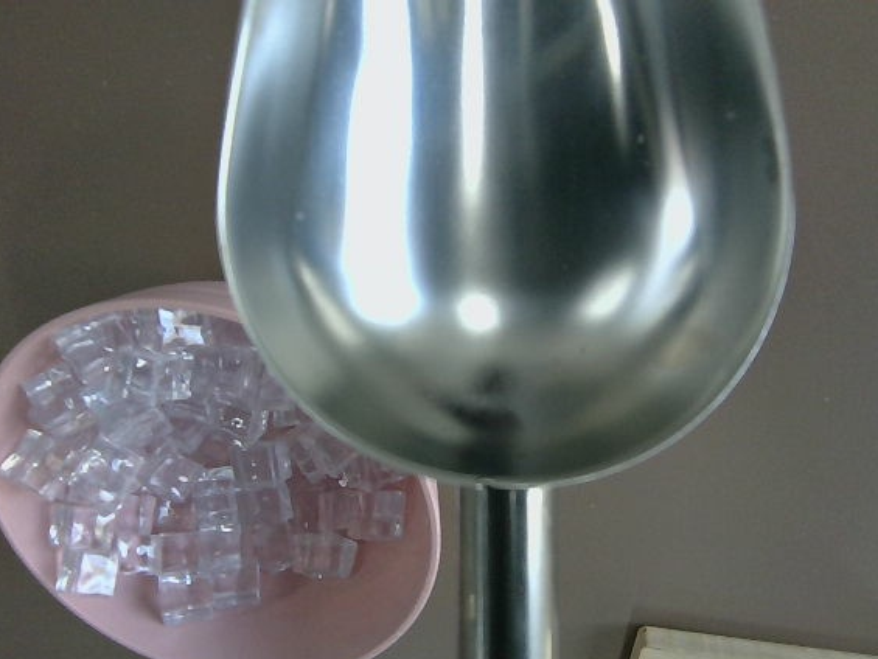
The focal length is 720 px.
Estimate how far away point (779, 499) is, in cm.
36.7
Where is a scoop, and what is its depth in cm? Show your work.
Location: (507, 216)
Opposite edges: (275, 372), (742, 372)
Apparent size = 742 - 275 = 467 px
Physical size ~ 8.3 cm
Distance from the camera = focal length * physical size / apparent size = 720 * 8.3 / 467 = 12.8 cm
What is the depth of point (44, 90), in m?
0.321
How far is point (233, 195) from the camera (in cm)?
13.4
